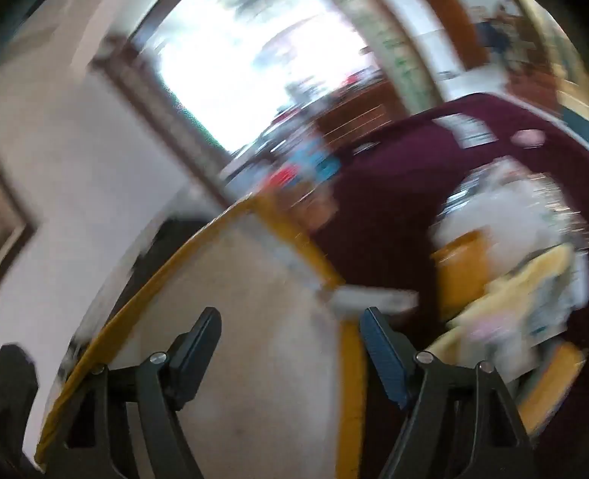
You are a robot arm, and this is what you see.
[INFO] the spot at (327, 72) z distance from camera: 3.9 ft
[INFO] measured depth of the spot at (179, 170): 5.2 ft
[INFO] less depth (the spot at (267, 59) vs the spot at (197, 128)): the spot at (267, 59)
